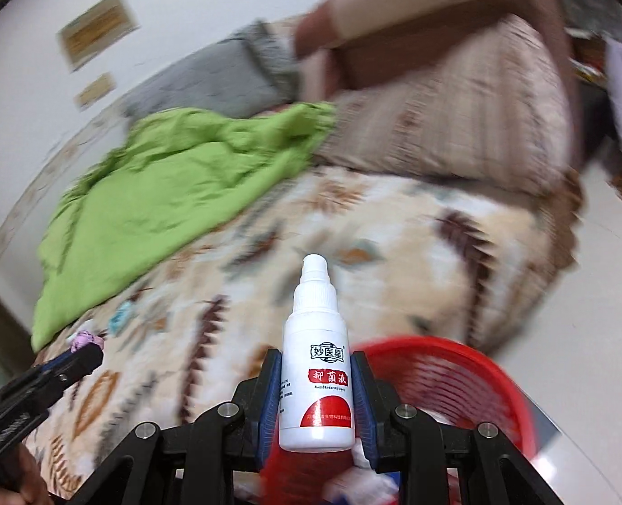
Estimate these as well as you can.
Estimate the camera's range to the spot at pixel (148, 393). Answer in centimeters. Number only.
29.4

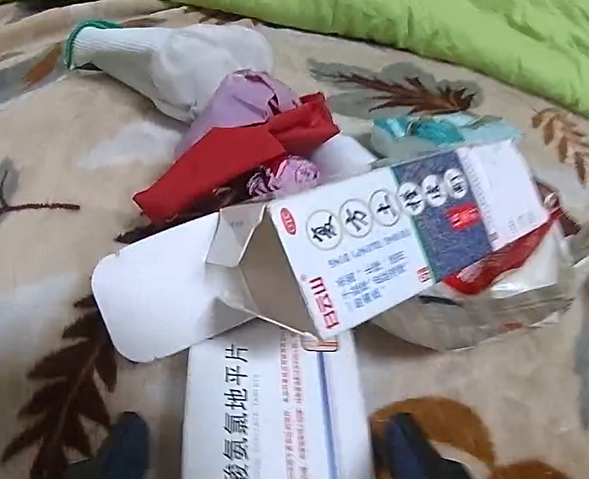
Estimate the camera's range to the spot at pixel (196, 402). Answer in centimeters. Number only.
10.6

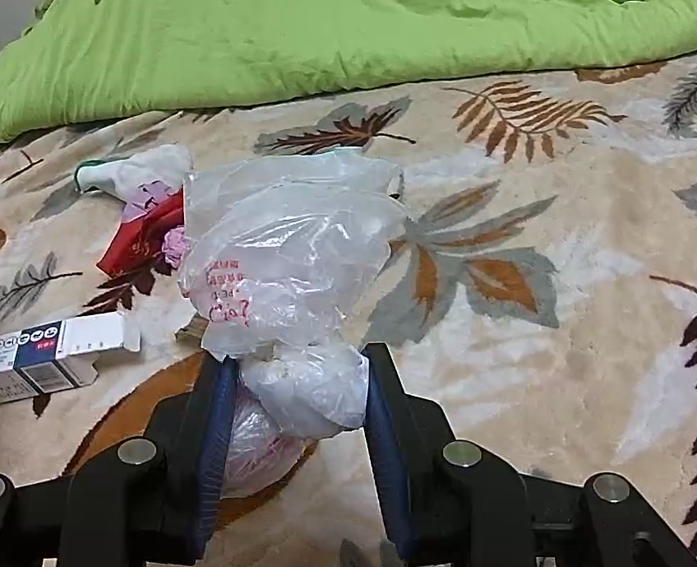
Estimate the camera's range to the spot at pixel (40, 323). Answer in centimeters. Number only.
31.5

